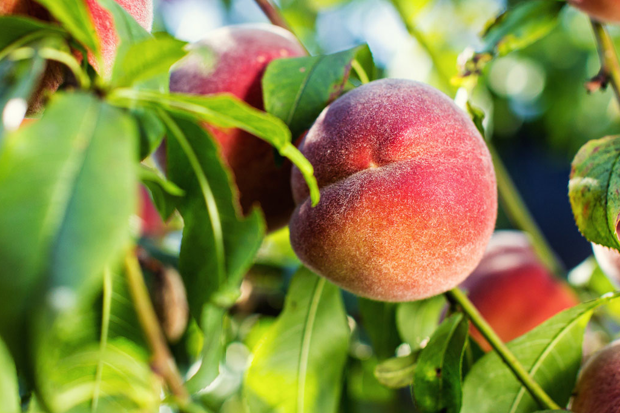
Operator: 5.4 cm: is the ripe peach located at column 394, row 193 wider than that?
Robot: Yep.
